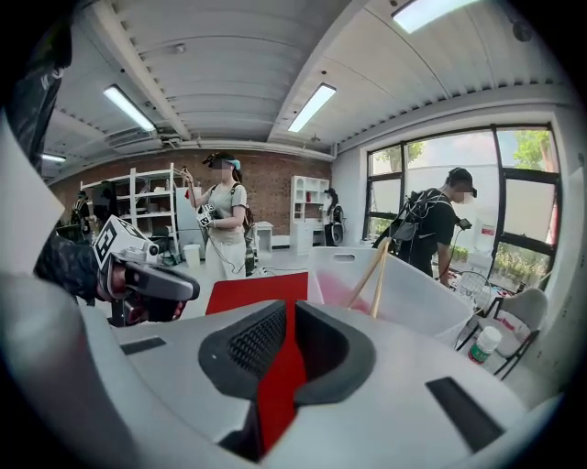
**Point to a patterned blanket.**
Not visible.

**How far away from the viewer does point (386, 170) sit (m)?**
2.72

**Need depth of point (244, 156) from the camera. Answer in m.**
3.29

